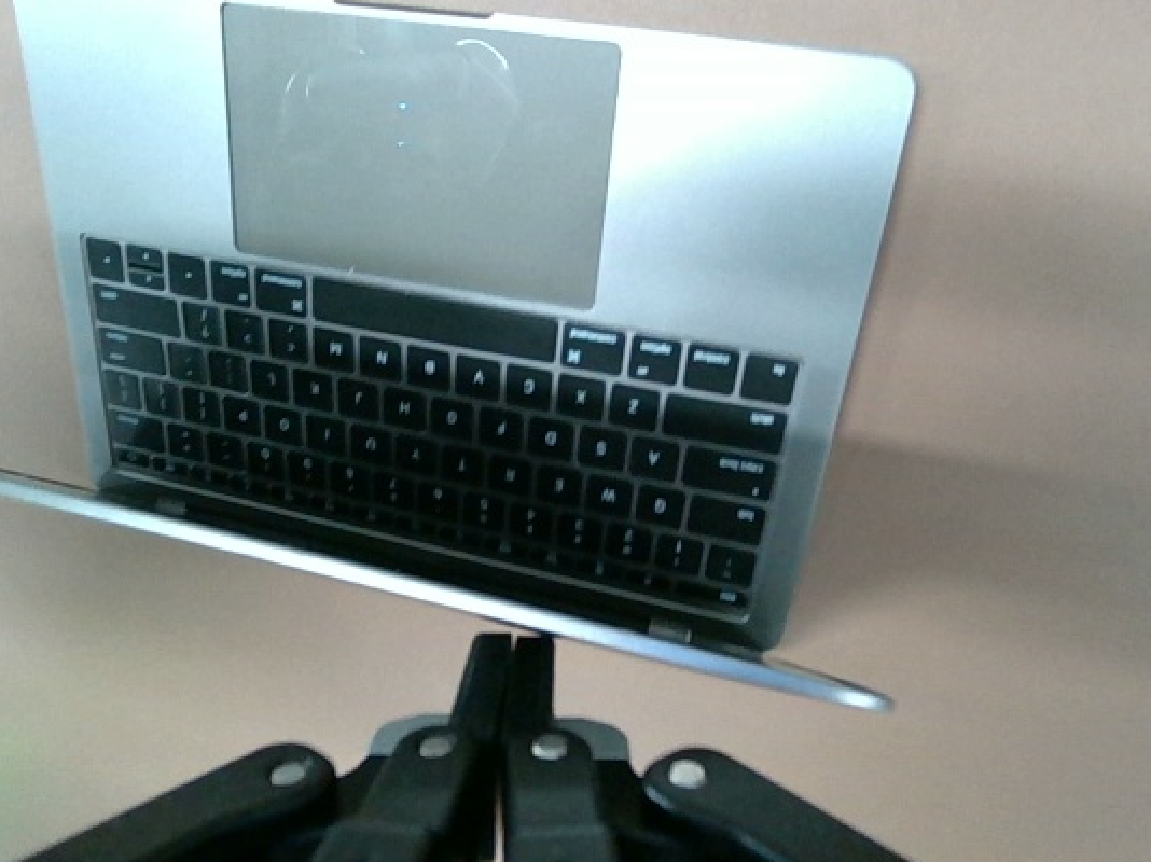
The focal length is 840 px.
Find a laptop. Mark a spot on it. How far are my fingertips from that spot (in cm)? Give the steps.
Where the fingertips would meet: at (517, 684), depth ~ 16.4 cm
Laptop: at (468, 311), depth ~ 29.0 cm
Forward = object depth - fingertip depth = 29.0 - 16.4 = 12.6 cm
Right of the fingertips ~ -2.5 cm
Down from the fingertips ~ -8.4 cm
Straight-line distance = sqrt(forward**2 + right**2 + down**2) = sqrt(12.6**2 + (-2.5)**2 + (-8.4)**2) = 15.3 cm
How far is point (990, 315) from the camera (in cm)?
25.7
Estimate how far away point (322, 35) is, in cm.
26.9
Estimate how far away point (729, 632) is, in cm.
31.4
